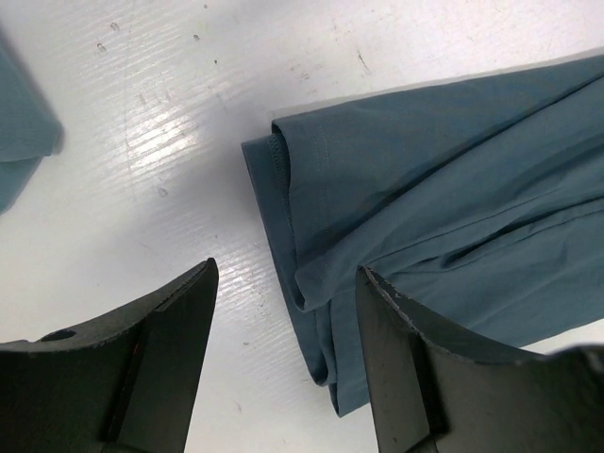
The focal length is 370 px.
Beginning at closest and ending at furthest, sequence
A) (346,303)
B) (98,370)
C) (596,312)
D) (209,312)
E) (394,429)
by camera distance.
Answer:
1. (98,370)
2. (394,429)
3. (209,312)
4. (346,303)
5. (596,312)

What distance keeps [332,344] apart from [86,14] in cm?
24.1

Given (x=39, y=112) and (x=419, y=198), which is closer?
(x=39, y=112)

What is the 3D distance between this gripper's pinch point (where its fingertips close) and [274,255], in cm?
9.0

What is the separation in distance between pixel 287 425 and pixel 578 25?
34.9 centimetres

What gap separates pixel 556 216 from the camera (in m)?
0.265

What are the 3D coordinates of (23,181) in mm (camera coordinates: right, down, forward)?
(-151, -26, 199)

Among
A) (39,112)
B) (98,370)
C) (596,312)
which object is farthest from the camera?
(596,312)

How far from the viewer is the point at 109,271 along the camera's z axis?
0.222 metres

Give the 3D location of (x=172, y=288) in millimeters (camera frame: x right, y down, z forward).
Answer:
(-39, 18, 112)

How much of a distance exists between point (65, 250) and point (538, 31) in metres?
0.328

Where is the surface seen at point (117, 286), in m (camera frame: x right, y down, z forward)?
(-0.112, 0.035, 0.225)

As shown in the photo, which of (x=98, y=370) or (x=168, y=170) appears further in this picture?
(x=168, y=170)

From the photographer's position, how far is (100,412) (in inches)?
2.60

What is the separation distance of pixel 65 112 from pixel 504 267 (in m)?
0.291

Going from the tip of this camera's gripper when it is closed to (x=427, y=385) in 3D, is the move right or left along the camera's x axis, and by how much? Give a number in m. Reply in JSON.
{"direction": "right", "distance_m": 0.029}

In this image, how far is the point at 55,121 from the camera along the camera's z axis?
7.72 inches

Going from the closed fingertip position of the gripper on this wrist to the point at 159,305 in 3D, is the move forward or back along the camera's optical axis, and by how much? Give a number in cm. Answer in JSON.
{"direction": "back", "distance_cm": 5.2}

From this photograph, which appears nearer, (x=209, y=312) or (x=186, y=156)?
(x=209, y=312)

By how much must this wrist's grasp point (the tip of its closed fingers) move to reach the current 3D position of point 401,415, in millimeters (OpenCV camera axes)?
(29, 24, -67)

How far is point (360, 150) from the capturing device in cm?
22.2

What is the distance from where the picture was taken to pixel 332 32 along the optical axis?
0.214 metres

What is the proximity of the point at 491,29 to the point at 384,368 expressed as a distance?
0.773 ft

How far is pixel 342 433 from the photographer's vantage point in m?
0.293

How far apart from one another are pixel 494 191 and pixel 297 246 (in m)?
0.137

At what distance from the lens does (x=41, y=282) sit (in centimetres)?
21.5

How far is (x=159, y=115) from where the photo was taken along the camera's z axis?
8.12 inches
